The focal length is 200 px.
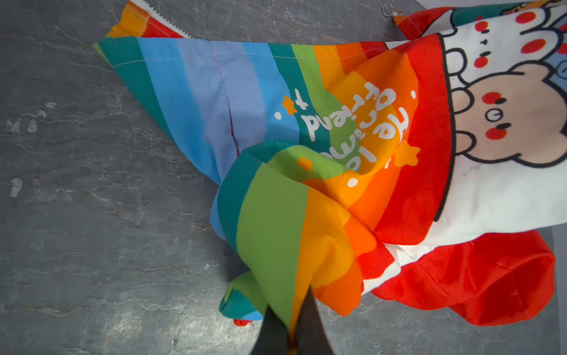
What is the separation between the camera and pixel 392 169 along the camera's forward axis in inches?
7.72

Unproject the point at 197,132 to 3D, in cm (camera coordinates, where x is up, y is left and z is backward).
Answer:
(3.9, 9.0, -20.0)

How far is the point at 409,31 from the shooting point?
0.338 m

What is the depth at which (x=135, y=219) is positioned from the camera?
0.184 metres

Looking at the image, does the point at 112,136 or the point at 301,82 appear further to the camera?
the point at 301,82

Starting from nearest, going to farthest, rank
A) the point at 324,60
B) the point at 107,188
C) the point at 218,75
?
the point at 107,188 → the point at 218,75 → the point at 324,60

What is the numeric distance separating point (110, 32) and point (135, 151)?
11.3cm

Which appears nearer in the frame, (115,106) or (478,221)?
(478,221)

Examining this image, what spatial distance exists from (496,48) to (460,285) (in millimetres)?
216

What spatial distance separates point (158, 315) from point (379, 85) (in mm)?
308

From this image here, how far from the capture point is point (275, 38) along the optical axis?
267 millimetres

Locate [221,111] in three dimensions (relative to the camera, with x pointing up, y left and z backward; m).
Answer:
(0.062, 0.069, -0.208)

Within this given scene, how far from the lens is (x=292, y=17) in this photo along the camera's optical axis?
28.1cm

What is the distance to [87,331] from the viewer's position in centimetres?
16.3

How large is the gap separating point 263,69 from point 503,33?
0.802 ft

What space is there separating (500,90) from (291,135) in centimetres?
19.8

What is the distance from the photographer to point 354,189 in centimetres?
17.3

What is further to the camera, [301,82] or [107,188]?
[301,82]

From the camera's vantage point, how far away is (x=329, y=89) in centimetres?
25.7

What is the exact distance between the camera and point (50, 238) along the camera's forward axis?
162 mm

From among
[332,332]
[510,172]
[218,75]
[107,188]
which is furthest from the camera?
[332,332]

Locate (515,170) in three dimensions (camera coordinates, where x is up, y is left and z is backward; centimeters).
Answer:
(0.3, -18.2, -15.8)

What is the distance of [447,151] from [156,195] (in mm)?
279
